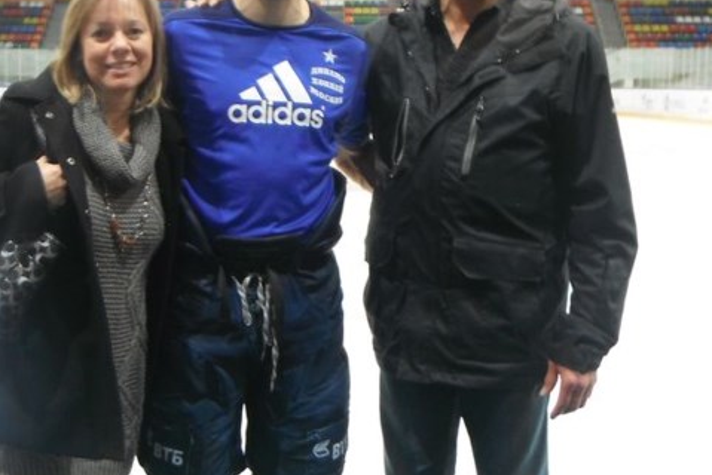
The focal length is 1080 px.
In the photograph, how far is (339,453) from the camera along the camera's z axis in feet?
6.05

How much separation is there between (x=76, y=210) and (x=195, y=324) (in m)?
0.28

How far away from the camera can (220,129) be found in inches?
68.0

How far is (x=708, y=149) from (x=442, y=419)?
11095 millimetres

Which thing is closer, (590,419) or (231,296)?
(231,296)

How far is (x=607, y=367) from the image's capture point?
377 centimetres

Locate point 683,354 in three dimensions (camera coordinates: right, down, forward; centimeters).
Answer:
(117, 42, 402)

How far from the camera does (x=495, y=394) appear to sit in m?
1.79

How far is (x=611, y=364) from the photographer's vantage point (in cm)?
382

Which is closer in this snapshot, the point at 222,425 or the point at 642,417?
the point at 222,425

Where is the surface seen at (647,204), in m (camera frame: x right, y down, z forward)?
(2.00, -0.23, 7.68)

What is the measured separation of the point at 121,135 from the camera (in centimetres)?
167

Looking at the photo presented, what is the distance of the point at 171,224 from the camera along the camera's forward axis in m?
1.69

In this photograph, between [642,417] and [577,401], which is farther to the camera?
[642,417]

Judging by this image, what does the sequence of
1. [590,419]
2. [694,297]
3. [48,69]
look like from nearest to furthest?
[48,69]
[590,419]
[694,297]

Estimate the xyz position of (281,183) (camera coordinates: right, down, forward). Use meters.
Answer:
(-0.12, -0.09, 1.73)

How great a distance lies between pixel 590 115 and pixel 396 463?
664mm

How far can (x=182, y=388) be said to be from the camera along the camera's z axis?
173 centimetres

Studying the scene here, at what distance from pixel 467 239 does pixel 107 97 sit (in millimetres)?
609

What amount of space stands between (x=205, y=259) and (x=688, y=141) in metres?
12.3

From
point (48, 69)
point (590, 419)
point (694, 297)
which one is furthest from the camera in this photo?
point (694, 297)

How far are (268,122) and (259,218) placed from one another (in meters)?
0.16

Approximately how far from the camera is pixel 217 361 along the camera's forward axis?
1732mm
